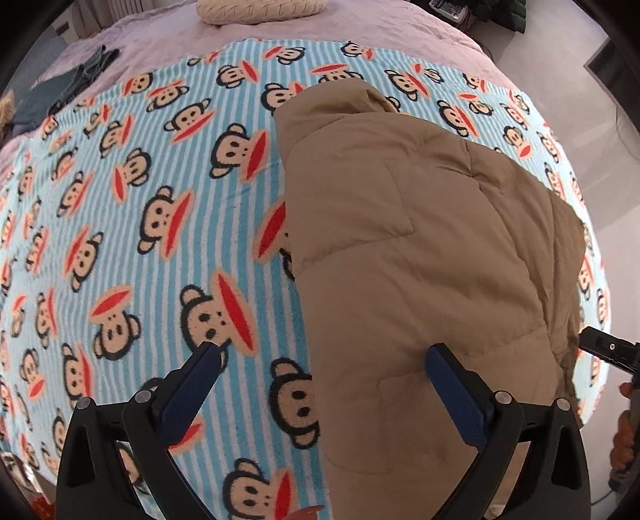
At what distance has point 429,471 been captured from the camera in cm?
9.3

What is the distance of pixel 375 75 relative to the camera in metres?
0.302

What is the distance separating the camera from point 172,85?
0.265m

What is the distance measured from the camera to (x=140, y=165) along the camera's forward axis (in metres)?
0.235

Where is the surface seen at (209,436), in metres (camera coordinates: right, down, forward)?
(-0.098, 0.143, 0.163)

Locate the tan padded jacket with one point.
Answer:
[420,256]

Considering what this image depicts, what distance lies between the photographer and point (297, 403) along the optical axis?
18.6 cm

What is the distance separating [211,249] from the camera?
213 millimetres

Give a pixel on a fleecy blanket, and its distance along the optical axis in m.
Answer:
[132,208], 0.216 m

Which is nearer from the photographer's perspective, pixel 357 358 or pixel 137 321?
pixel 357 358

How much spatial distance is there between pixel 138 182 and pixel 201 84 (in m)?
0.190

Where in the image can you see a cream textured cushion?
[260, 10]

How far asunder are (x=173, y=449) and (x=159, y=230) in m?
0.218

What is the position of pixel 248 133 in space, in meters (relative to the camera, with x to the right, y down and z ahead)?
(-0.088, -0.166, 0.250)

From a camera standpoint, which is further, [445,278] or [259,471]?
[259,471]

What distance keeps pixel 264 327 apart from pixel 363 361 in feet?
0.344

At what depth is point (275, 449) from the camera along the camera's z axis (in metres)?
0.170

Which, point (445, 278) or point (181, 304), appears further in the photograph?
point (181, 304)

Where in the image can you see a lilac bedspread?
[360,24]

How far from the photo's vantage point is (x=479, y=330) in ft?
0.381

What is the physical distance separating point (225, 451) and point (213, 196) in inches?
9.68
